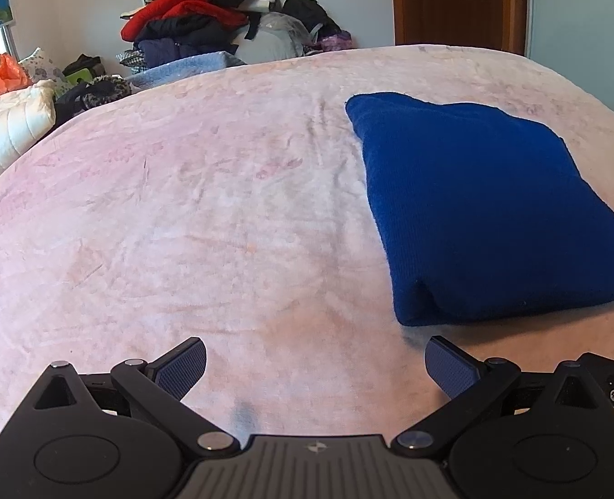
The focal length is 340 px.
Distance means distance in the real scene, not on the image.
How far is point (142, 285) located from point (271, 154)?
0.192 metres

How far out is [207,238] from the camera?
0.268 metres

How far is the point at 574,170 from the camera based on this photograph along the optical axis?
224 mm

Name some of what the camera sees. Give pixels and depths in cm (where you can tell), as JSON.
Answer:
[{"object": "wooden door", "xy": [457, 2], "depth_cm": 170.9}, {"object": "pink bedspread", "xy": [184, 211], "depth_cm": 30.1}, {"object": "dark blue garment", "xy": [489, 211], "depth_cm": 19.1}, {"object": "white quilted pillow", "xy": [6, 138]}]

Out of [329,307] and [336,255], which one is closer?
[329,307]

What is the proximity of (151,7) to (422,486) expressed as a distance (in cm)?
202.7

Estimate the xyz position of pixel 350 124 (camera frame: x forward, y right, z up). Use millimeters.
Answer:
(381, 50, 147)

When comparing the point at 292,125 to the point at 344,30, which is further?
the point at 344,30

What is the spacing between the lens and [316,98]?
18.17 inches

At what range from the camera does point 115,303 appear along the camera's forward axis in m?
0.230

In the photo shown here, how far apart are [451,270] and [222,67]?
3.067ft

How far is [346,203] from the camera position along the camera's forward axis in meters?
0.274

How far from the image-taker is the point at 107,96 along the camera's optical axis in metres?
0.712

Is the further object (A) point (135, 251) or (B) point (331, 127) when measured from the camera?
(B) point (331, 127)

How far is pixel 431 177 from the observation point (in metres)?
0.214

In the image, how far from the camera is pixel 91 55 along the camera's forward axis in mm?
2003

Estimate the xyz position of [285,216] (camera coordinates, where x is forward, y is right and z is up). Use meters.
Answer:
(0.273, -0.017, 0.027)

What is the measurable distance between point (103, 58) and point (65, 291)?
9.095 feet
